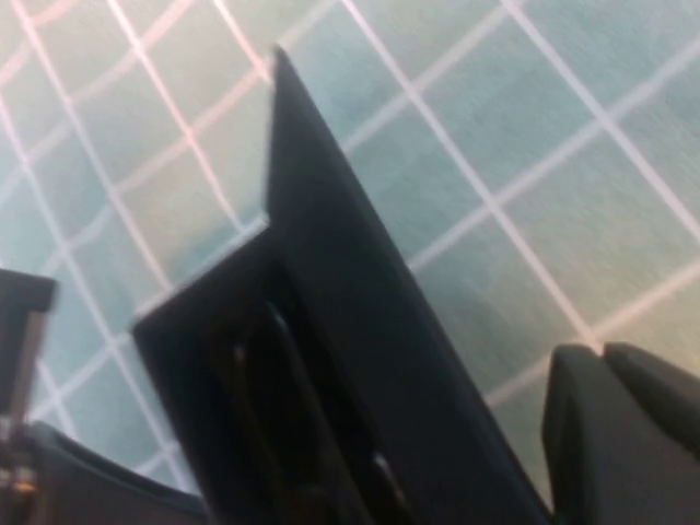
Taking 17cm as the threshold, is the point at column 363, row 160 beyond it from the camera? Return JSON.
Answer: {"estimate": true}
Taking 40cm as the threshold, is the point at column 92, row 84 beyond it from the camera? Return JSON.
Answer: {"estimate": false}
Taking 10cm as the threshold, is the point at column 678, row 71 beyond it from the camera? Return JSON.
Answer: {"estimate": true}
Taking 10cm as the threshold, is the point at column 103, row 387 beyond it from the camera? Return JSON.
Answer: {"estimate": true}
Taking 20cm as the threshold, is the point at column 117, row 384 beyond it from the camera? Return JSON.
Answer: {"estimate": true}
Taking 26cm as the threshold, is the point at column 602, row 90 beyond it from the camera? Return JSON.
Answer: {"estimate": false}
